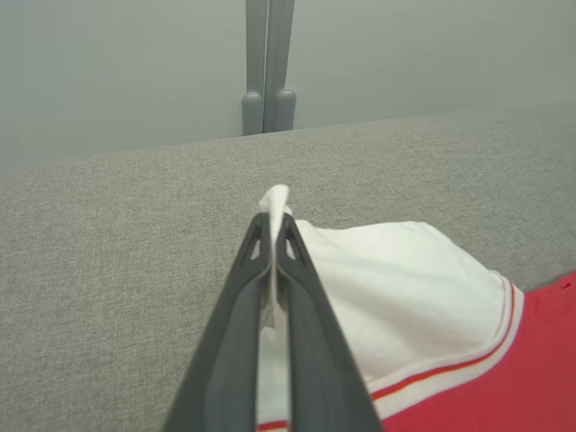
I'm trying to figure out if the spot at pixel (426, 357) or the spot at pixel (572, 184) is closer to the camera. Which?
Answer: the spot at pixel (426, 357)
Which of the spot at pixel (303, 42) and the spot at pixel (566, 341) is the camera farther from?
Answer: the spot at pixel (303, 42)
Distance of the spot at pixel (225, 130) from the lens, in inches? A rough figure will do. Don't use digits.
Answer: twenty-two inches
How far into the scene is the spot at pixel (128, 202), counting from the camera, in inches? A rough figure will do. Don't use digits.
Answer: eight inches
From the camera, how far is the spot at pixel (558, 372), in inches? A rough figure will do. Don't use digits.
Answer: six inches
